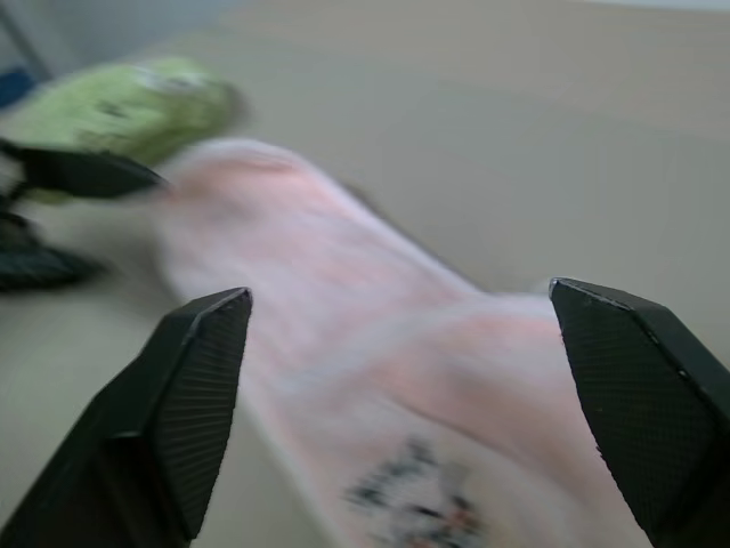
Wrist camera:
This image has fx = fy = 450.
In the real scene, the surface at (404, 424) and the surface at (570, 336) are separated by 9.1 cm, point to point.
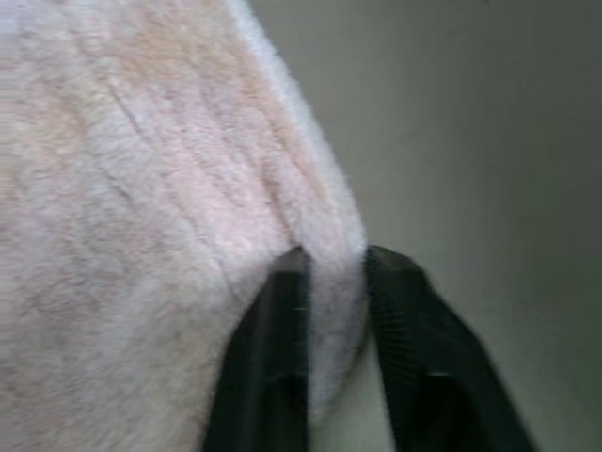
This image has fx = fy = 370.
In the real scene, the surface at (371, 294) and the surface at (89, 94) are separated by 8.8 cm, point to point.
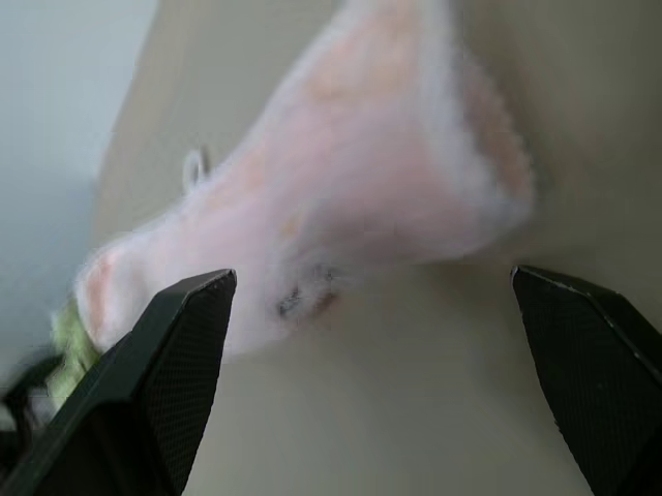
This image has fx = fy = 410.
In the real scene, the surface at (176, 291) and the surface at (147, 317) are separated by 0.8 cm, point to point.
